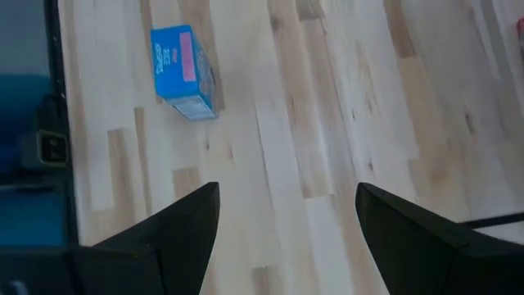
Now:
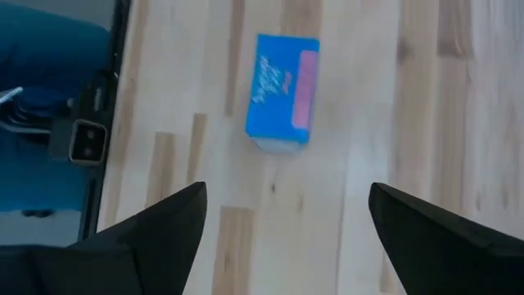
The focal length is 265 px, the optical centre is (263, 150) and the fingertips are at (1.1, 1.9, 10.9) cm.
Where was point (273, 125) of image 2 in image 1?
[174, 84]
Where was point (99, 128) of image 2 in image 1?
[59, 137]
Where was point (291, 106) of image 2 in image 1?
[181, 69]
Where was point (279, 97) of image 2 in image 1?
[172, 66]
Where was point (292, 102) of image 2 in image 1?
[181, 66]
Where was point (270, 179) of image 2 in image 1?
[203, 141]
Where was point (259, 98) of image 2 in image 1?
[160, 71]
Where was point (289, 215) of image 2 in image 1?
[224, 163]
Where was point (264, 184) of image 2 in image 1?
[199, 146]
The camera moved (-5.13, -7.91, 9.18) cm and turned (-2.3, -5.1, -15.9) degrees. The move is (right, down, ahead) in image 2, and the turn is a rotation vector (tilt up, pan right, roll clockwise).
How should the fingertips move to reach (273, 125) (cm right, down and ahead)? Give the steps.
Match in image 1: (174, 84)
Lens distortion: small
Without the rotation = (174, 84) rotated by (2.3, 5.1, 15.9) degrees = (221, 56)
Shift in y = 56 - 125 = -69 px
Pixels from centre = 56 - 150 = -94 px
Depth = (focal length * move down - pixels from centre * move ahead) / shift = (265 * (-7.91) - (-94) * 9.18) / (-69) = (-2096.15 - (-862.92)) / (-69) = -1233.23 / (-69) = 17.9 cm
Right of the camera = (x - centre x) * depth / focal length = (273 - 263) * 17.9 / 265 = 0.7 cm
Down from the camera = (y - centre y) * depth / focal length = (125 - 150) * 17.9 / 265 = -1.7 cm
From the fingertips = (right, down, depth) - fingertips = (0.7, -1.7, 17.9) - (1.1, 1.9, 10.9) = (-0.4, -3.6, 7.0) cm
Between the fingers? no
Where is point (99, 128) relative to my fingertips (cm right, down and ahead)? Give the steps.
Match in image 1: (59, 137)
Lens distortion: small
Without the rotation = (59, 137) rotated by (2.3, 5.1, 15.9) degrees = (105, 78)
Shift in y = 78 - 128 = -50 px
Pixels from centre = 78 - 150 = -72 px
Depth = (focal length * move down - pixels from centre * move ahead) / shift = (265 * (-7.91) - (-72) * 9.18) / (-50) = (-2096.15 - (-660.96)) / (-50) = -1435.19 / (-50) = 28.7 cm
Right of the camera ~ -18.0 cm
Down from the camera ~ -2.4 cm
From the fingertips = (right, down, depth) - fingertips = (-18.0, -2.4, 28.7) - (1.1, 1.9, 10.9) = (-19.1, -4.3, 17.8) cm
Between the fingers? no
